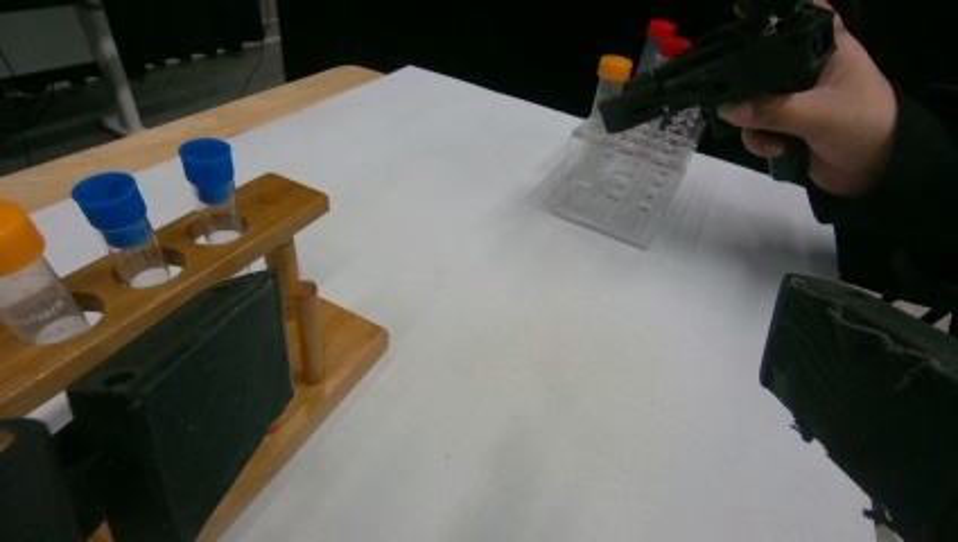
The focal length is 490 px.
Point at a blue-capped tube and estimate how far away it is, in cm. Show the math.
Location: (107, 197)
Edges: (97, 175), (153, 286)
Size in the image = √((153 − 97)² + (286 − 175)²) = 124 px
Real size ≈ 3.9 cm
Depth = focal length × real size ÷ size in the image = 490 × 3.9 ÷ 124 = 15.4 cm
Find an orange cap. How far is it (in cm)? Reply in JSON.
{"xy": [21, 240], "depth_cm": 12.3}
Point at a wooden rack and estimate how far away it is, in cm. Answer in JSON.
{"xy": [337, 342], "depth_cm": 24.8}
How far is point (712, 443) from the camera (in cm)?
24.6
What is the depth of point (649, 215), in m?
0.399
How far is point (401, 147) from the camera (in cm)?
45.3
